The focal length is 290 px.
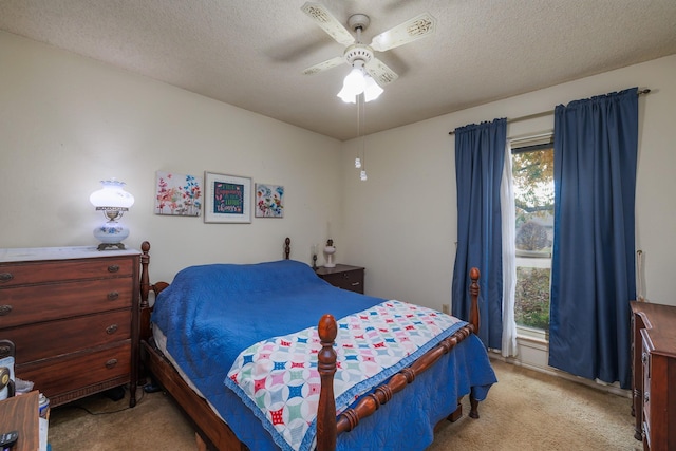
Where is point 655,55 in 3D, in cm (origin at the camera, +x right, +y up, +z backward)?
(234, 125, -216)

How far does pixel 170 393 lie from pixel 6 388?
1.16m

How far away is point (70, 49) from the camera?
7.09ft

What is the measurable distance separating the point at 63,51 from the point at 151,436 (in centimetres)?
277

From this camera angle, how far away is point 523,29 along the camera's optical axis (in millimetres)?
1887

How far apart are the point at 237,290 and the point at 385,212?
82.6 inches

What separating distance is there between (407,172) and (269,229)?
1.80m

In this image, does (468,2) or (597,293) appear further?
(597,293)

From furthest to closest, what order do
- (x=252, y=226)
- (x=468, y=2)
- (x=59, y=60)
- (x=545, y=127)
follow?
(x=252, y=226), (x=545, y=127), (x=59, y=60), (x=468, y=2)

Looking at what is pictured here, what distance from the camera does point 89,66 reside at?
2283 mm

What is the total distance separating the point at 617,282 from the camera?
2.26 meters

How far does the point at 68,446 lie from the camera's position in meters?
1.71

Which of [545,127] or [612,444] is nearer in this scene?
[612,444]

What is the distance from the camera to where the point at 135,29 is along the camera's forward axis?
1917 mm

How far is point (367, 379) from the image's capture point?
127 cm

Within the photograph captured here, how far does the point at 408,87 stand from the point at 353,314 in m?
2.05

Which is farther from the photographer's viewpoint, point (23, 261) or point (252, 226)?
point (252, 226)

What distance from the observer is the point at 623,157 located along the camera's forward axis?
229 cm

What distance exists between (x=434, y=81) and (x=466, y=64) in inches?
12.2

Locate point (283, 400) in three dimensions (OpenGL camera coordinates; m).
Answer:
(-0.22, -0.71, -1.18)

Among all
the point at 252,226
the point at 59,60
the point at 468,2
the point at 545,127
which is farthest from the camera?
the point at 252,226

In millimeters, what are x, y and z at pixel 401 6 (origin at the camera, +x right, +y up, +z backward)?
(374, 1280, -1714)

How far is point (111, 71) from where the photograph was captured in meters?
2.38
